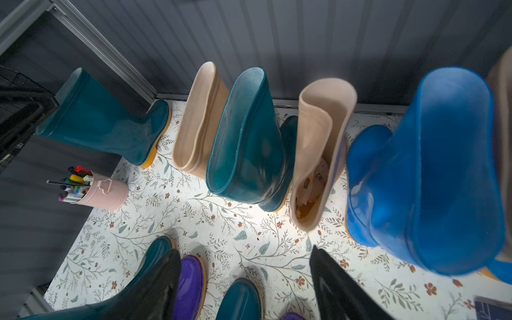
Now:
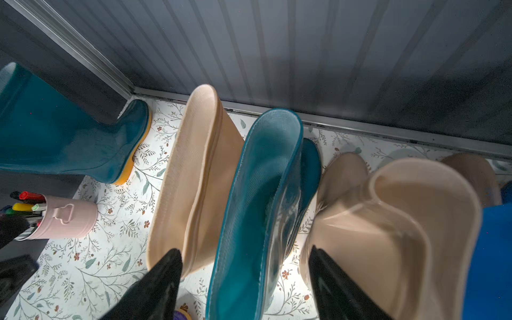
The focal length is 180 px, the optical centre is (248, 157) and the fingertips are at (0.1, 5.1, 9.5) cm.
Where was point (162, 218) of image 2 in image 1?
[179, 145]
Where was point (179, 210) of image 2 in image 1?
[191, 137]
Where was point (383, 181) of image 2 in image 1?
[307, 93]
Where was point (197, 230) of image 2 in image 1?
[202, 147]
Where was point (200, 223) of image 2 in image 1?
[204, 143]
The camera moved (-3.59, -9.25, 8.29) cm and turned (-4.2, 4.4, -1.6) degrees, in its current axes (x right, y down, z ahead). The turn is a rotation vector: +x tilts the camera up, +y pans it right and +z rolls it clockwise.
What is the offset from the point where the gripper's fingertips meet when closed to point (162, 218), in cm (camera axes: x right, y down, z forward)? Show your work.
In image 1: (179, 145)
Lens distortion: small
With the camera's turn undone = (179, 145) rotated by (4.2, -4.4, 1.6) degrees = (163, 129)
Shift in y = 129 - 218 = -89 px
Pixels from centre = 129 - 157 = -28 px
Depth = (focal length * move down - pixels from centre * move ahead) / shift = (180 * (-9.25) - (-28) * 8.29) / (-89) = (-1665 - (-232.12)) / (-89) = -1432.88 / (-89) = 16.1 cm
Right of the camera ~ -7.7 cm
Down from the camera ~ 5.2 cm
Offset = (right, down, depth) - fingertips = (-7.7, 5.2, 16.1) - (0.1, 5.1, 9.5) = (-7.8, 0.1, 6.6) cm
Between the fingers? no
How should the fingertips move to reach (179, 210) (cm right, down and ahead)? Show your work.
In image 1: (191, 137)
Lens distortion: small
With the camera's turn undone = (191, 137) rotated by (4.2, -4.4, 1.6) degrees = (175, 121)
Shift in y = 121 - 210 = -89 px
Pixels from centre = 121 - 157 = -36 px
Depth = (focal length * move down - pixels from centre * move ahead) / shift = (180 * (-9.25) - (-36) * 8.29) / (-89) = (-1665 - (-298.44)) / (-89) = -1366.56 / (-89) = 15.4 cm
Right of the camera ~ -5.8 cm
Down from the camera ~ 4.2 cm
Offset = (right, down, depth) - fingertips = (-5.8, 4.2, 15.4) - (0.1, 5.1, 9.5) = (-5.9, -0.9, 5.9) cm
Between the fingers? no
